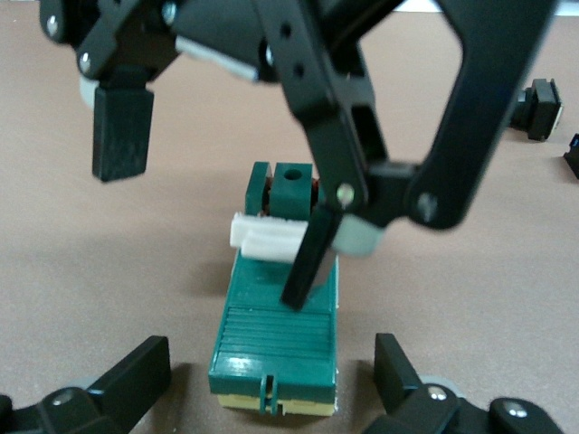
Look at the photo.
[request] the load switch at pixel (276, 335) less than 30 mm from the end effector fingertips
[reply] no
